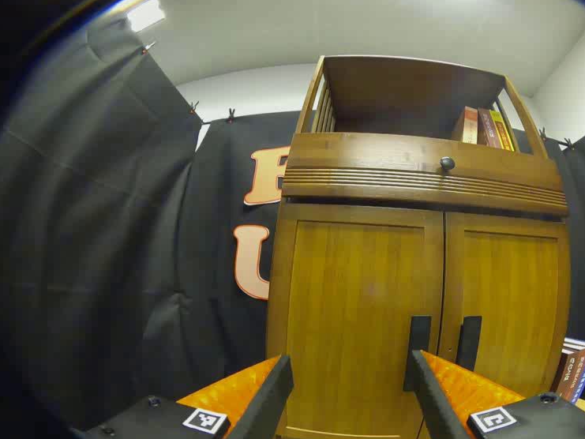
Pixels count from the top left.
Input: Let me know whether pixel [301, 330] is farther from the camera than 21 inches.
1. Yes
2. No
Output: 2
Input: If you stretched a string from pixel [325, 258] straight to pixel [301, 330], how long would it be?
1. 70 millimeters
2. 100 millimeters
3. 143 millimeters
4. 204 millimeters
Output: 3
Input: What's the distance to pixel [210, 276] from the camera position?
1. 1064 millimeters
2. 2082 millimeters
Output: 1
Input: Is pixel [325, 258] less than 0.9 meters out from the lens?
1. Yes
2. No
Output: 1
